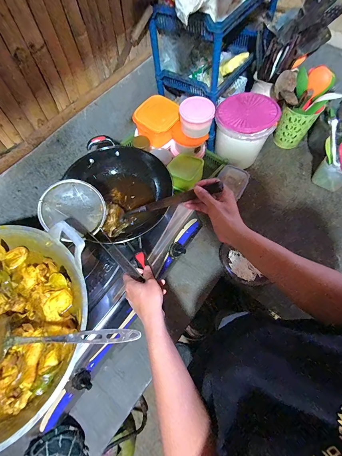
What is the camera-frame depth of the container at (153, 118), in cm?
87.6
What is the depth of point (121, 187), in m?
0.66
